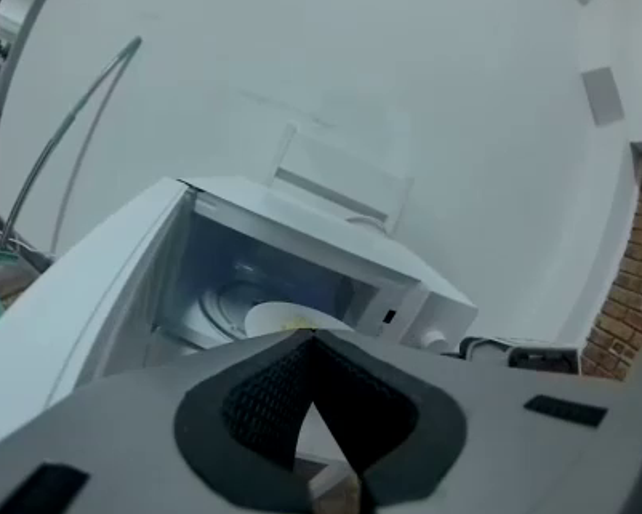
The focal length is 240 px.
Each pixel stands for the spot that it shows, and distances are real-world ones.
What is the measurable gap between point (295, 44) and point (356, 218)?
19.65 inches

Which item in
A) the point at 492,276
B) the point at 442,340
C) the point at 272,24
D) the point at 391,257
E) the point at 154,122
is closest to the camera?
the point at 442,340

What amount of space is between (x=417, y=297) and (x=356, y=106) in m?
0.492

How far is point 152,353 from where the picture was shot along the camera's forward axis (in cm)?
30.6

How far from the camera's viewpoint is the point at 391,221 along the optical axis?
24.20 inches

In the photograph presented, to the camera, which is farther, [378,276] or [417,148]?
[417,148]

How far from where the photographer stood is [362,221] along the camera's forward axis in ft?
1.987

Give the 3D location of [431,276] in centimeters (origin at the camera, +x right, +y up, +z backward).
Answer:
(18.2, -3.5, -38.8)

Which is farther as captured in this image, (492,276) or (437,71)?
(492,276)

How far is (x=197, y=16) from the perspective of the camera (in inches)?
16.79

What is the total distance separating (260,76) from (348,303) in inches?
23.19

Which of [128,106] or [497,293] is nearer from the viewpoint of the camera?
[128,106]

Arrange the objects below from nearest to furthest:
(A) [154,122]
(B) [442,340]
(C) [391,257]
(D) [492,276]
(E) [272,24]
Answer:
(B) [442,340] → (C) [391,257] → (E) [272,24] → (A) [154,122] → (D) [492,276]

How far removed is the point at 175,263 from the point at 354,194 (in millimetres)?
436

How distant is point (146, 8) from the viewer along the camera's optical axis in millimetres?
388

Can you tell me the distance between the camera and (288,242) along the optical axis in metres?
0.303

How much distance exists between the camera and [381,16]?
462mm

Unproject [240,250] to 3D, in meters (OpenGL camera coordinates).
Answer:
(-0.193, 0.012, -0.569)

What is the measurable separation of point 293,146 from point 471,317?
51.6 cm

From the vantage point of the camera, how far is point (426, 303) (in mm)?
317

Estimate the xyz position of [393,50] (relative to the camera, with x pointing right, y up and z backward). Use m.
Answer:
(0.207, 0.549, -0.496)

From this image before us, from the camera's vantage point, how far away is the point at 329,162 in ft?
1.860

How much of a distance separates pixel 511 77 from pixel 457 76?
222 millimetres
